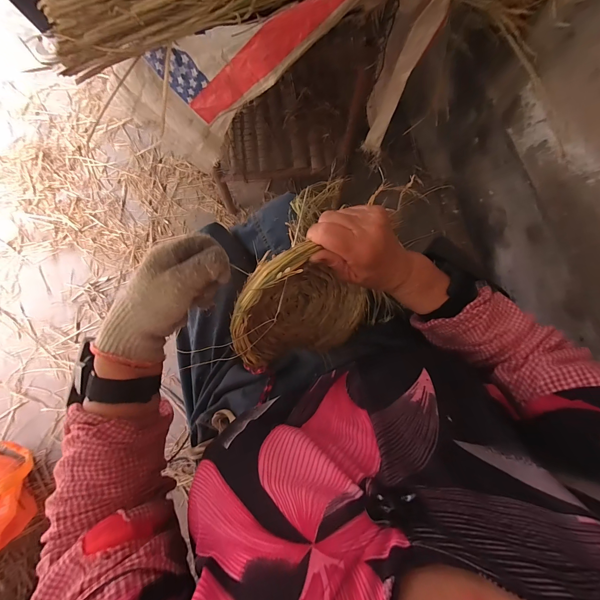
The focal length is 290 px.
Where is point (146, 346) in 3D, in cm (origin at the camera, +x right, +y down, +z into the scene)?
(-14.9, 4.5, 28.1)

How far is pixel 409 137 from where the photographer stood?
1.023 meters

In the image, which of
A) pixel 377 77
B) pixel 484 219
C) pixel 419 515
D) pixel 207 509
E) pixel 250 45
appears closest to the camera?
pixel 419 515

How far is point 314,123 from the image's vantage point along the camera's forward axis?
799 mm

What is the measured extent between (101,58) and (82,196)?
672 mm

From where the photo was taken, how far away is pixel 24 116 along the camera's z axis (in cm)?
103.2

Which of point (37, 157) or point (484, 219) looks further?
point (37, 157)

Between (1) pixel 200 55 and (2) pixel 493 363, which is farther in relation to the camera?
(1) pixel 200 55

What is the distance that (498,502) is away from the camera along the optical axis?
17.0 centimetres

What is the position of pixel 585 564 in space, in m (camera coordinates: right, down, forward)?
(0.133, 0.124, 0.140)

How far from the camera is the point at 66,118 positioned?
1031mm

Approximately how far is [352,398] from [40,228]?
1.159 m

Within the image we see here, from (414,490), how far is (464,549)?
0.120 feet

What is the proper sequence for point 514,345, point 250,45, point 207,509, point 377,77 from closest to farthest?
point 207,509 → point 514,345 → point 250,45 → point 377,77

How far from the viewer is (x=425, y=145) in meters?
0.987

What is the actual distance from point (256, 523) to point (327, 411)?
10.7cm

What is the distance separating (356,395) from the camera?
27.8 cm

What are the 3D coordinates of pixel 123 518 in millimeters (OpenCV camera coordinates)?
(-144, 178, 234)

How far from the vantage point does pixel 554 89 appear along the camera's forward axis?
0.611m

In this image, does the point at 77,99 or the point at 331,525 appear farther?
the point at 77,99

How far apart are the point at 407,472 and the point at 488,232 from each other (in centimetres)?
86.7

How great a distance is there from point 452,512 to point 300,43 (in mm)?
594

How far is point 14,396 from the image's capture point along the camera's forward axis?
820 millimetres
